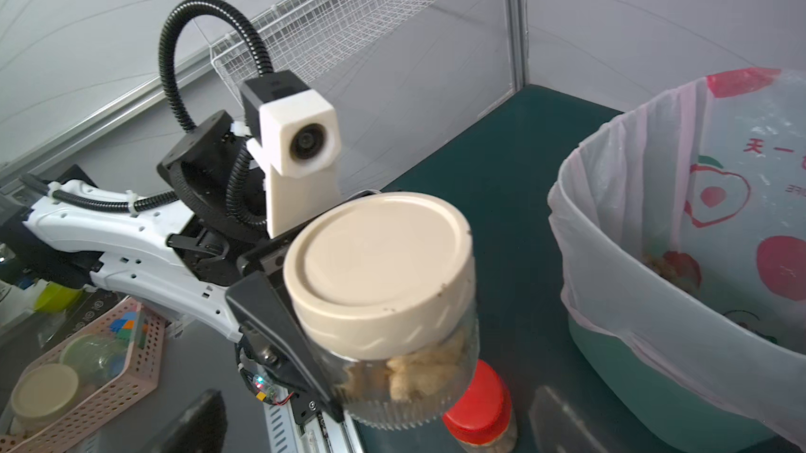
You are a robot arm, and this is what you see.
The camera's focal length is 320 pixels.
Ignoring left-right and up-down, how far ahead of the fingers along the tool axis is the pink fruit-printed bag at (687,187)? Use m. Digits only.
0.241
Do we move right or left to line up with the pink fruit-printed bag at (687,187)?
right
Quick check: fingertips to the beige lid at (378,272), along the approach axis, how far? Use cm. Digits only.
4.0
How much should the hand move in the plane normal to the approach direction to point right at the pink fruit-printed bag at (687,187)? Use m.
0.309 right and 0.022 down
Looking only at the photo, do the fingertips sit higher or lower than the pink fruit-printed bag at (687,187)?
lower
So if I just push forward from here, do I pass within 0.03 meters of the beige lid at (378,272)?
yes
